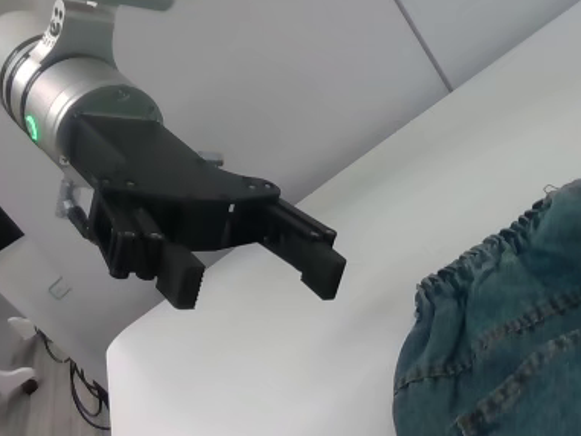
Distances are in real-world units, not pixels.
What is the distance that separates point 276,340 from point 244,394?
50mm

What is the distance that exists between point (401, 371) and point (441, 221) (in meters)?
0.17

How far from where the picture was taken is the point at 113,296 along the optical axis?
2.938 feet

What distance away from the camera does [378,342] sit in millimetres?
553

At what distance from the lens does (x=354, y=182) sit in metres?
0.81

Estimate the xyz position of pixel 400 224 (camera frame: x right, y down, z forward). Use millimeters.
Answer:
(81, 5, 677)

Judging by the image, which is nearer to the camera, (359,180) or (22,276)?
(359,180)

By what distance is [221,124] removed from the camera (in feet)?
2.75

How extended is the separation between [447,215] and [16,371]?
3294 millimetres

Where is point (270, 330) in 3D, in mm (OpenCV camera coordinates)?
(-14, 80, 663)

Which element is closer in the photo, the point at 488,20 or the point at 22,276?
the point at 488,20

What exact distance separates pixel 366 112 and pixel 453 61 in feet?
0.31

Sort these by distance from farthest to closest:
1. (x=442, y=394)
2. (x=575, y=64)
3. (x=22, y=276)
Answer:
(x=22, y=276), (x=575, y=64), (x=442, y=394)

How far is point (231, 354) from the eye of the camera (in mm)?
668

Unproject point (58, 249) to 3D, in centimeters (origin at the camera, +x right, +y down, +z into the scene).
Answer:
(-21.1, 2.8, 86.8)

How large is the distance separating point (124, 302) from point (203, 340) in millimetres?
201

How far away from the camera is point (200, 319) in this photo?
0.76 m

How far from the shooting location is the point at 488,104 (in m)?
0.78

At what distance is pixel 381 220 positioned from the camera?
27.78 inches

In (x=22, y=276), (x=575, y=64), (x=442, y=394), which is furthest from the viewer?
(x=22, y=276)

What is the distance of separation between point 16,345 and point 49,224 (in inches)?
131.15

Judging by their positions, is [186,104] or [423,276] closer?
[423,276]

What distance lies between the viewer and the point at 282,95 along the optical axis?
836 mm
